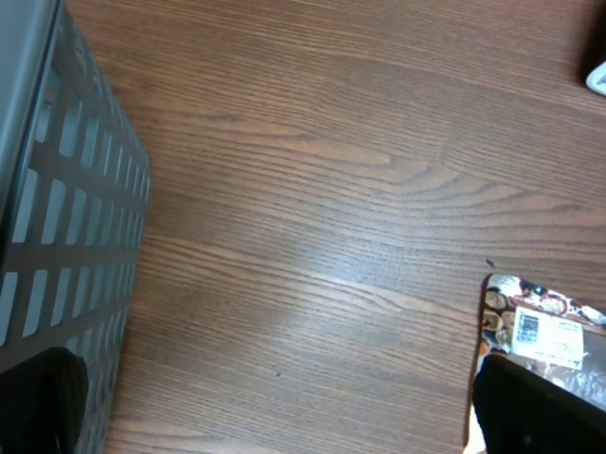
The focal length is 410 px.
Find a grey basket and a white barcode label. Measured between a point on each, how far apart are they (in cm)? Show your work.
Grey basket: pixel (10, 162), depth ≈ 10.7 cm
White barcode label: pixel (548, 336), depth ≈ 37.2 cm
Gap across the image ≈ 33.9 cm
Depth gap = 37.2 - 10.7 = 26.5 cm
Distance = √(gap across the image² + depth gap²) = √(33.9² + 26.5²) = 43.0 cm
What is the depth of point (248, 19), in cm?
39.1
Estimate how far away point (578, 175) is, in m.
0.385
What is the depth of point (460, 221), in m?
0.379
